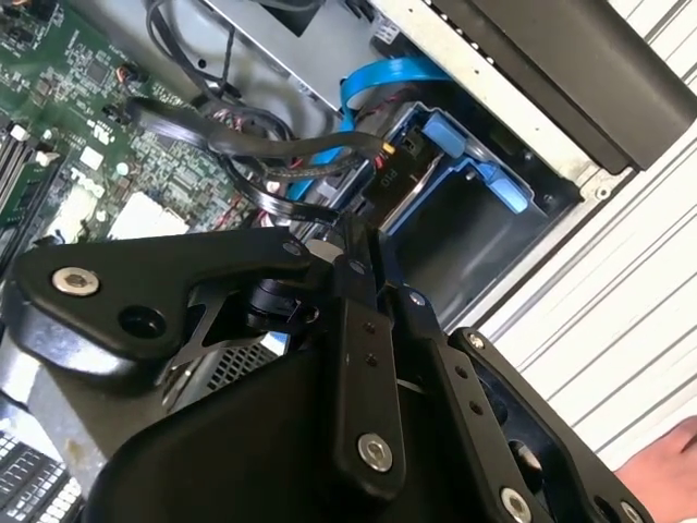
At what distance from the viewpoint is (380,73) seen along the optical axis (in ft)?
0.486

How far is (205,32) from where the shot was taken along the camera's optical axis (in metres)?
0.287

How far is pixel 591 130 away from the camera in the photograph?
0.474 ft

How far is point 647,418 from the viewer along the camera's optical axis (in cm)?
37.3

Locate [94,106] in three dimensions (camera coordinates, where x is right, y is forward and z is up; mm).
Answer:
(-175, 295, 106)

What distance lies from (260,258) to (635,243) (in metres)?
0.318

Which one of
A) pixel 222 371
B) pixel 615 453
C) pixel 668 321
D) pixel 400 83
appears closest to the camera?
pixel 400 83

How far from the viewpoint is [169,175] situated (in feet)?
1.009

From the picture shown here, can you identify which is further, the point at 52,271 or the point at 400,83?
the point at 400,83

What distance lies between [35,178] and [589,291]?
16.33 inches

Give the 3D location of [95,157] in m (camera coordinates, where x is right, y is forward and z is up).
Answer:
(-0.180, 0.306, 0.073)

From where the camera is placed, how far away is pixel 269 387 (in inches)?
3.05

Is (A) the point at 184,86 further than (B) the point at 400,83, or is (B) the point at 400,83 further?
(A) the point at 184,86

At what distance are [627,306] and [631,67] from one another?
0.830 ft

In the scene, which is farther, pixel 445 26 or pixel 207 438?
pixel 445 26

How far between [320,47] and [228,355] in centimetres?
17.2

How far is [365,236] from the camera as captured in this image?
14.4 centimetres

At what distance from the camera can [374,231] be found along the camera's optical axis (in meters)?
0.157

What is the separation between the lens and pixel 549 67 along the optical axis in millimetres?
138

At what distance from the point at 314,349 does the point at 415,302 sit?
0.042 m

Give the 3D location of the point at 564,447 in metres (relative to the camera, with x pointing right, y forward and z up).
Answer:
(0.046, 0.089, -0.039)

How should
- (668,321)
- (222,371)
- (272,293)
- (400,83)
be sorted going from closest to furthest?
(272,293) < (400,83) < (222,371) < (668,321)

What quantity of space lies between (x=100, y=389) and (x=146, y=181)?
276 millimetres
